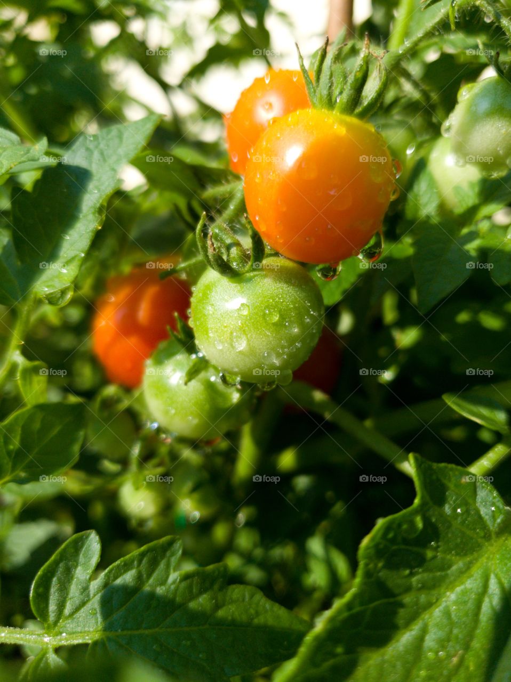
z offset the tomato stem at pixel (347, 423) from the green unripe tomato at pixel (259, 319): 0.030 metres
depth to the ripe orange tomato at pixel (318, 185): 0.175 metres
measured distance the green unripe tomato at pixel (259, 319) to the tomato stem at pixel (347, 423): 0.042 metres
the green leaf at pixel (438, 263) distance from lens: 0.190 metres
the tomato calyx at pixel (343, 80) depth estimate: 0.179 metres
